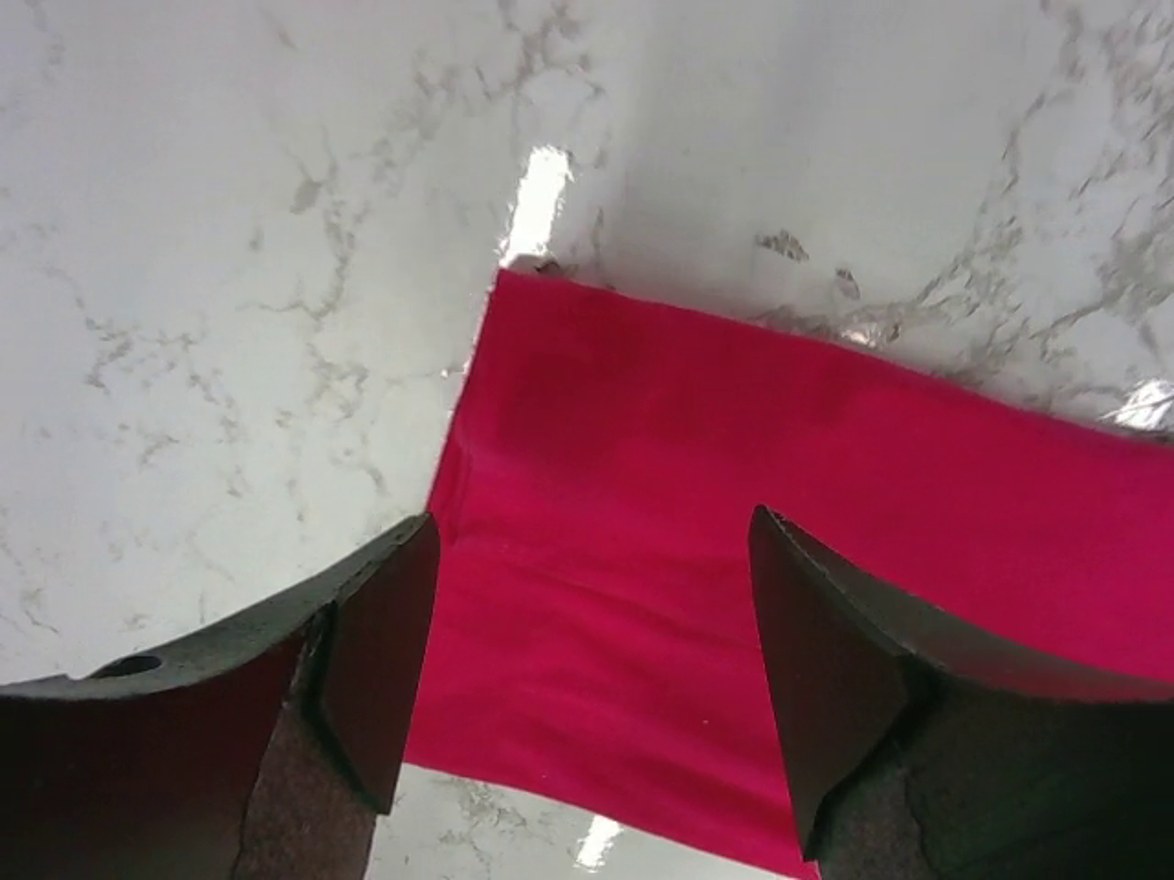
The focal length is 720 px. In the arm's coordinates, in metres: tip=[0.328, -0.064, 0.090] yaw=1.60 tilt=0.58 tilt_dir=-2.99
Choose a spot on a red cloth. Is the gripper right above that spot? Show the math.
Red cloth: pixel (626, 429)
Spot straight below the gripper: (609, 439)
Gap right in the image ~ 0.005 m
Gap up in the image ~ 0.003 m
Image right, in the arm's axes = (cos(yaw), sin(yaw)) = (cos(1.60), sin(1.60)) = (-0.029, 1.000)
Image up, in the arm's axes = (-sin(yaw), cos(yaw)) = (-1.000, -0.029)
Move = gap right * image right + gap up * image up = 0.005 * (-0.029, 1.000) + 0.003 * (-1.000, -0.029) = (-0.003, 0.005) m
Goal = tip + move = (0.328, -0.064) + (-0.003, 0.005) = (0.325, -0.059) m
Length of the move = sqrt((-0.003)**2 + 0.005**2) = 0.006 m
Lined up (within 0.02 m)? 0.006 < 0.02, so yes
